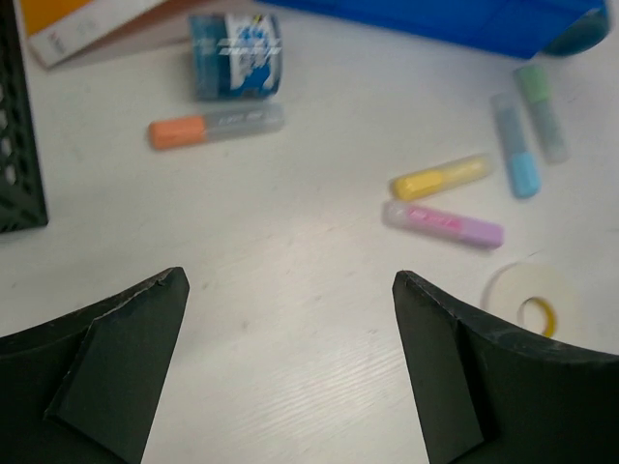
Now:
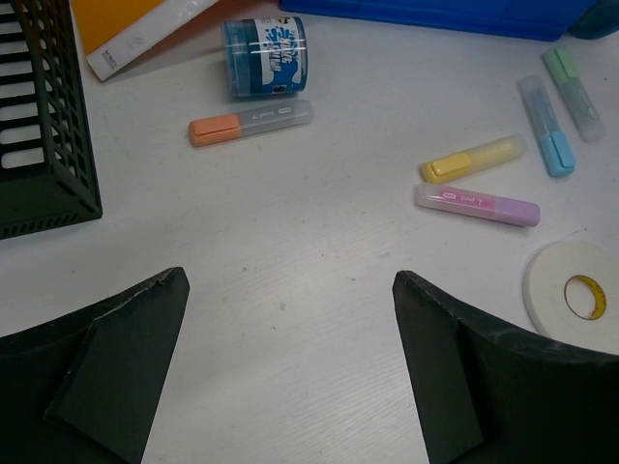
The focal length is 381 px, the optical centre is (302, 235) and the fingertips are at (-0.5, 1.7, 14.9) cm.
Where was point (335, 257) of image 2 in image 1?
[301, 274]
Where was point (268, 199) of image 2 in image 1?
[234, 211]
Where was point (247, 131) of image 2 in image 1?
[213, 136]
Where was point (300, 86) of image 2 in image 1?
[272, 91]
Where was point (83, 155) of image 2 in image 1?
[26, 155]
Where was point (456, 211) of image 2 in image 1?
[424, 230]
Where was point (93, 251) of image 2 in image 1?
[37, 263]
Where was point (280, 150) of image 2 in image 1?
[248, 157]
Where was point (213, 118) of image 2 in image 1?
[176, 120]
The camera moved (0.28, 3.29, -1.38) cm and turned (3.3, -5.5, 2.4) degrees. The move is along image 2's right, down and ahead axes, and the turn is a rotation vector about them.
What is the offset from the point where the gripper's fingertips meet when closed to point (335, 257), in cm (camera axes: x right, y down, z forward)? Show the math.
Match in image 1: (301, 274)
Lens distortion: small
With the camera's turn undone = (301, 274) rotated by (-3.3, 5.5, -2.4) degrees = (340, 296)
Shift in y = 296 - 257 = 39 px
Pixels from centre = 296 - 235 = 61 px
Depth = (focal length * move down - pixels from centre * move ahead) / shift = (381 * 3.29 - 61 * (-1.38)) / 39 = (1253.49 - (-84.18)) / 39 = 1337.67 / 39 = 34.3 cm
Right of the camera = (x - centre x) * depth / focal length = (335 - 302) * 34.3 / 381 = 3.0 cm
Down from the camera = (y - centre y) * depth / focal length = (257 - 235) * 34.3 / 381 = 2.0 cm
From the fingertips = (right, down, depth) - fingertips = (3.0, 2.0, 34.3) - (-0.5, 1.7, 14.9) = (3.5, 0.3, 19.4) cm
Between the fingers? no
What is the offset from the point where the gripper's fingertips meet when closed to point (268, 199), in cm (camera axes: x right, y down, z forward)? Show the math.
Match in image 1: (234, 211)
Lens distortion: small
With the camera's turn undone = (234, 211) rotated by (-3.3, 5.5, -2.4) degrees = (271, 235)
Shift in y = 235 - 199 = 36 px
Pixels from centre = 235 - 235 = 0 px
Depth = (focal length * move down - pixels from centre * move ahead) / shift = (381 * 3.29 - 0 * (-1.38)) / 36 = (1253.49 - 0) / 36 = 1253.49 / 36 = 34.8 cm
Right of the camera = (x - centre x) * depth / focal length = (268 - 302) * 34.8 / 381 = -3.1 cm
Down from the camera = (y - centre y) * depth / focal length = (199 - 235) * 34.8 / 381 = -3.3 cm
From the fingertips = (right, down, depth) - fingertips = (-3.1, -3.3, 34.8) - (-0.5, 1.7, 14.9) = (-2.6, -5.0, 19.9) cm
Between the fingers? no
